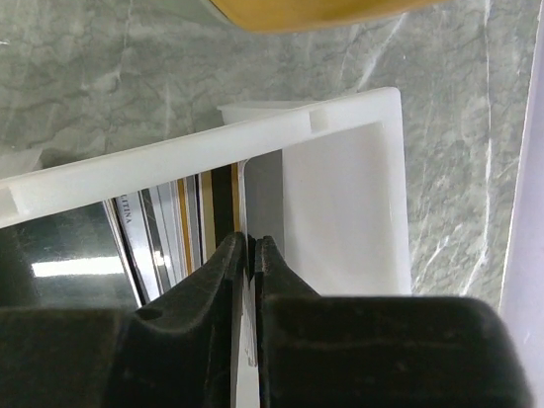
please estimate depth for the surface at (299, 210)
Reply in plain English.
That's 0.199m.

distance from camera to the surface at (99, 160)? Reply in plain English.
I'd say 0.093m.

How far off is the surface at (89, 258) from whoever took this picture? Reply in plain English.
Depth: 0.169m.

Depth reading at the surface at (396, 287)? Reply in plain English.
Its depth is about 0.156m.

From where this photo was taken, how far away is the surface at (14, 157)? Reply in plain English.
Around 0.152m.

